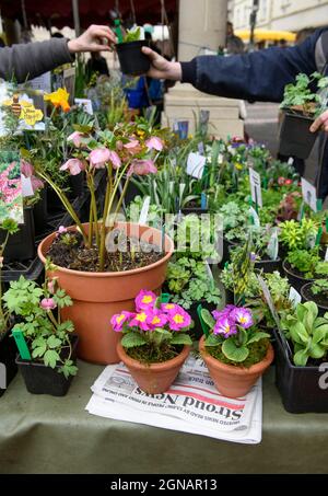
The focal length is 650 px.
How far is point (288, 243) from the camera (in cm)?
138.1
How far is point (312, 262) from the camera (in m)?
1.294
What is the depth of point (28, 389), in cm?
108.1
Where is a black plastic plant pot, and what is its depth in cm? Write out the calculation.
Position in the image: (46, 376)
Edges: (24, 380), (75, 360)
Span in the image = √((75 − 24)² + (380 − 360)²) = 55 px
Actual span ≈ 9.1 cm
Depth = focal length × actual span ÷ span in the image = 650 × 9.1 ÷ 55 = 107.5 cm
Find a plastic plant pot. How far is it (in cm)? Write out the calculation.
Position in the image: (296, 136)
Edges: (295, 114), (297, 158)
Span in the image = √((297 − 295)² + (158 − 114)²) = 44 px
Actual span ≈ 10.7 cm
Depth = focal length × actual span ÷ span in the image = 650 × 10.7 ÷ 44 = 158.1 cm
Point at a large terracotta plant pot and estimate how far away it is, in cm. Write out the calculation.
Position in the image: (106, 295)
Edges: (78, 355), (152, 228)
Span in the image = √((152 − 78)² + (355 − 228)²) = 147 px
Actual span ≈ 25.3 cm
Depth = focal length × actual span ÷ span in the image = 650 × 25.3 ÷ 147 = 111.9 cm
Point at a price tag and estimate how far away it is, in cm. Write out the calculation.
Position in the image: (256, 187)
Edges: (253, 169), (259, 206)
Span in the image = √((259 − 253)² + (206 − 169)²) = 37 px
Actual span ≈ 8.4 cm
Depth = focal length × actual span ÷ span in the image = 650 × 8.4 ÷ 37 = 147.6 cm
